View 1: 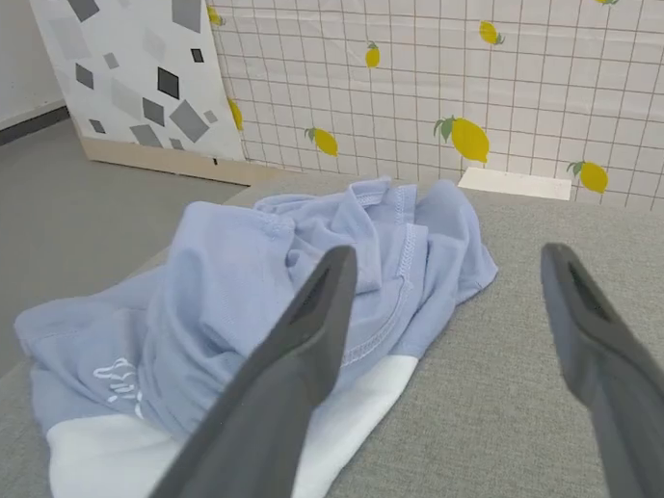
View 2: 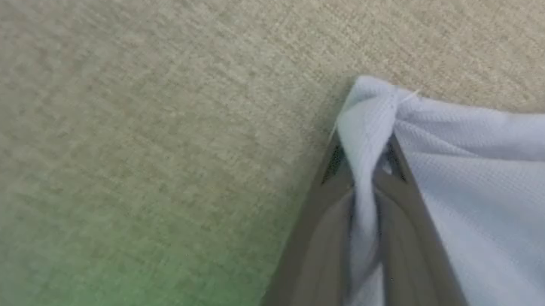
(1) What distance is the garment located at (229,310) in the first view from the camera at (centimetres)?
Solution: Around 22 cm.
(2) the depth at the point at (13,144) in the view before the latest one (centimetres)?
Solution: Around 174 cm.
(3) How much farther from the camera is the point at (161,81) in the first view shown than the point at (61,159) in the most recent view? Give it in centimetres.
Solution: 112 cm.
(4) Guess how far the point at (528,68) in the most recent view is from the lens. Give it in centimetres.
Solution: Around 10 cm.
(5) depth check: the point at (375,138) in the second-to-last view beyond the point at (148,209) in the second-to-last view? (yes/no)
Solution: No.
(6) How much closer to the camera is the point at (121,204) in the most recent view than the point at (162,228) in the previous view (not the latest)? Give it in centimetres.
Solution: 110 cm.
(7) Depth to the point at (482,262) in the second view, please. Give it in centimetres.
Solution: Around 10 cm.
